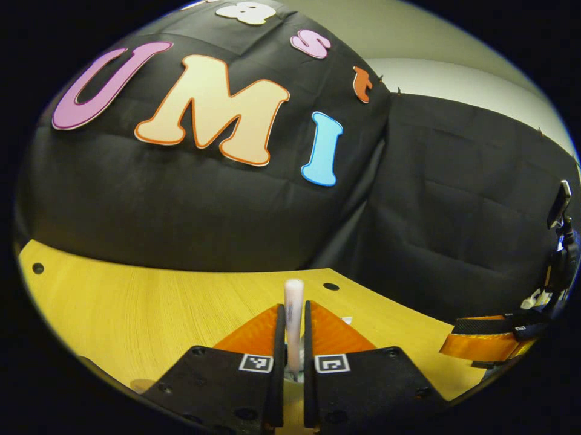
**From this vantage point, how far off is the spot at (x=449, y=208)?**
~0.585 m

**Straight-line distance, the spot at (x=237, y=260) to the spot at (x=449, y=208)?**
~0.812 m

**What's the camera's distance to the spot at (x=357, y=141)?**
~0.715 m

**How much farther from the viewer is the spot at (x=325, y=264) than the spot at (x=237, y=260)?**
~0.268 m

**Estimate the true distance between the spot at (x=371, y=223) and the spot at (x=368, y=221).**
~0.023 m

